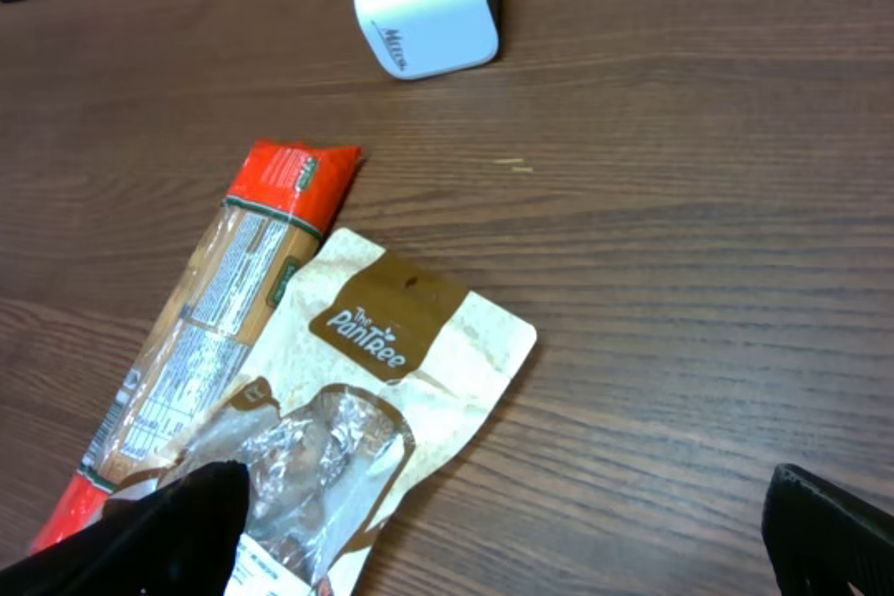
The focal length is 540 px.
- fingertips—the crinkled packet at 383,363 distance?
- 0.193 meters.
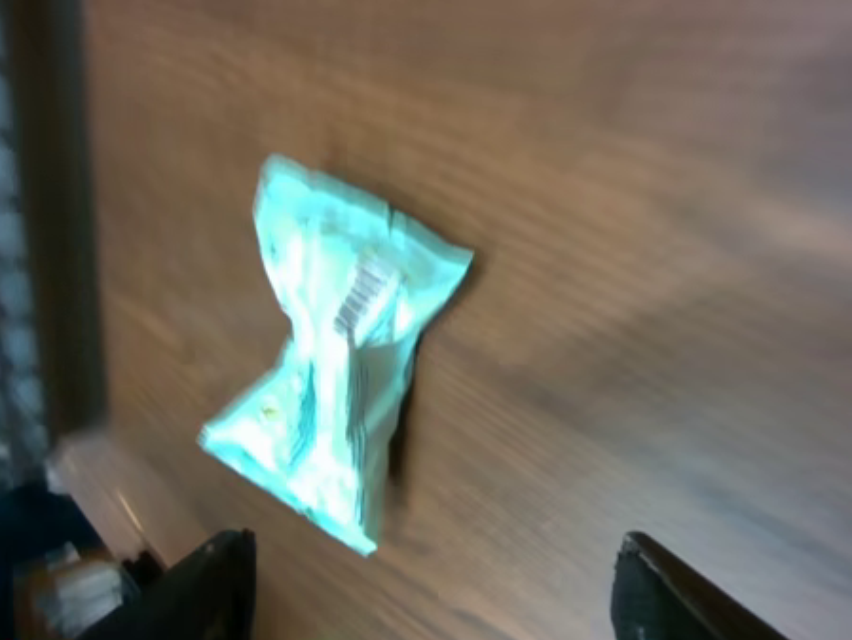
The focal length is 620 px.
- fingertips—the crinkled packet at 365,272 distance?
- 0.115 meters.
